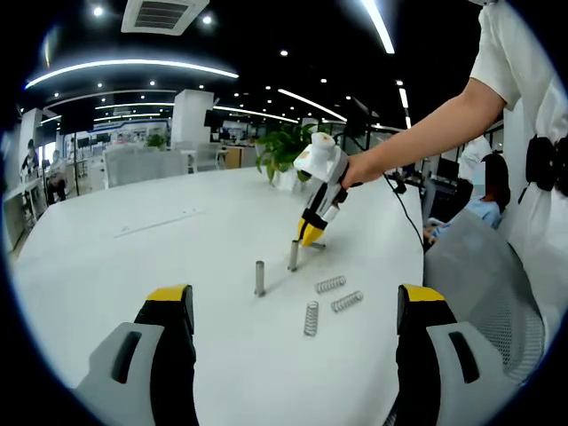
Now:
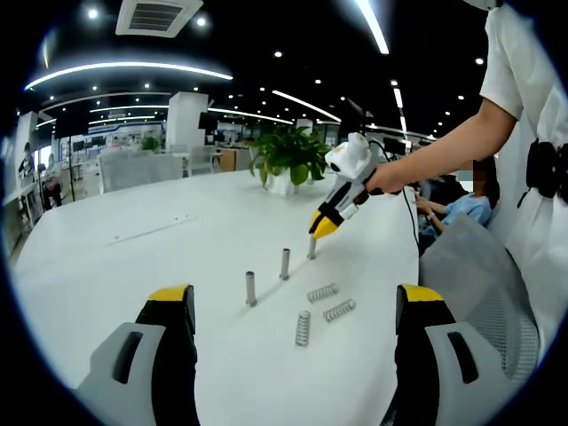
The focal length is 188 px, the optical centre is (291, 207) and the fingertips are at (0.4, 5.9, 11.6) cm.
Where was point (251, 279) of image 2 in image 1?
[261, 268]
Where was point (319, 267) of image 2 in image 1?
[326, 259]
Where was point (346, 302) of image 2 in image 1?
[353, 293]
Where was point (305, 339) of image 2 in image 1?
[313, 329]
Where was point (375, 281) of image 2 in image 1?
[380, 276]
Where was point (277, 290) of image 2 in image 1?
[285, 281]
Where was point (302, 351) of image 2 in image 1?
[309, 341]
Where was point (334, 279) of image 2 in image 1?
[341, 271]
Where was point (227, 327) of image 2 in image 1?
[235, 317]
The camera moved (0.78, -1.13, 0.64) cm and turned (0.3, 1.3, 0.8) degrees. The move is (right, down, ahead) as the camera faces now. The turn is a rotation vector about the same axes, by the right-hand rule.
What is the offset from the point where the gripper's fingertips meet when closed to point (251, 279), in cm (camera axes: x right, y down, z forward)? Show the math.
In image 1: (261, 268)
Lens distortion: small
With the camera's turn undone = (261, 268) rotated by (-0.3, -1.3, -0.8) degrees = (257, 270)
Shift in y = 270 − 279 = -9 px, too small to triangulate
Depth ≈ 23.0 cm
Right of the camera ≈ -5.3 cm
Down from the camera ≈ 9.4 cm
From the fingertips = (right, down, depth) − fingertips = (-5.3, 9.4, 23.0) − (0.4, 5.9, 11.6) = (-5.7, 3.5, 11.4) cm
Is that point where the fingertips would close? no
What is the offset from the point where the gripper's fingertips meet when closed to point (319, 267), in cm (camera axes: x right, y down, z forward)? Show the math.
In image 1: (326, 259)
Lens distortion: small
With the camera's turn undone = (326, 259) rotated by (-0.3, -1.3, -0.8) degrees = (322, 259)
Shift in y = 259 − 267 = -8 px, too small to triangulate
Depth ≈ 35.3 cm
Right of the camera ≈ 5.4 cm
Down from the camera ≈ 11.8 cm
From the fingertips = (right, down, depth) − fingertips = (5.4, 11.8, 35.3) − (0.4, 5.9, 11.6) = (5.0, 5.9, 23.7) cm
Is that point where the fingertips would close? no
